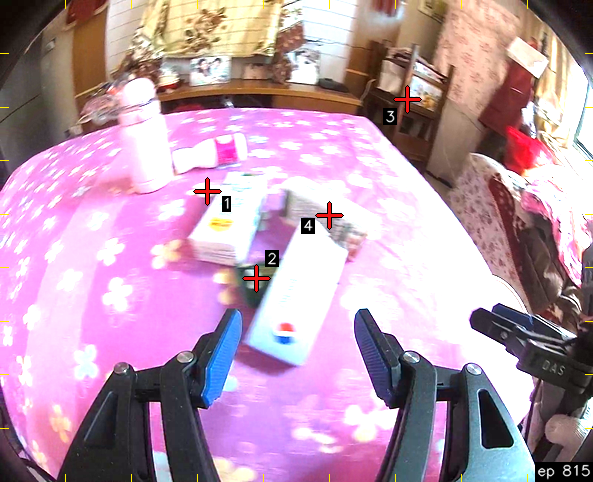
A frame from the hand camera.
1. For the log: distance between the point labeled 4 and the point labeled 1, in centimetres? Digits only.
17.6
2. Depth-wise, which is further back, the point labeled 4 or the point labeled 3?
point labeled 3
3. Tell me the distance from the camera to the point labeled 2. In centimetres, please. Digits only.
20.1
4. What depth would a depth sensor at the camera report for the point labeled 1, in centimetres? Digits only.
29.0
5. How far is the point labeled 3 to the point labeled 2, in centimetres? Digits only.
146.3
